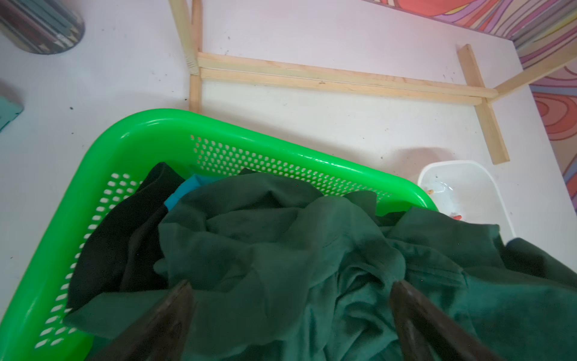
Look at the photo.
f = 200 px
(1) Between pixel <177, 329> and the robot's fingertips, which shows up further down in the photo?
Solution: pixel <177, 329>
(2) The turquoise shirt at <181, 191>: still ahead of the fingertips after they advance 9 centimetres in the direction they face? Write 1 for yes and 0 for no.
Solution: 1
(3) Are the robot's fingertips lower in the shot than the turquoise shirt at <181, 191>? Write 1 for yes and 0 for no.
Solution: 1
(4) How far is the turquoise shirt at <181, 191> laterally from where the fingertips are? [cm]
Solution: 11.1 centimetres left
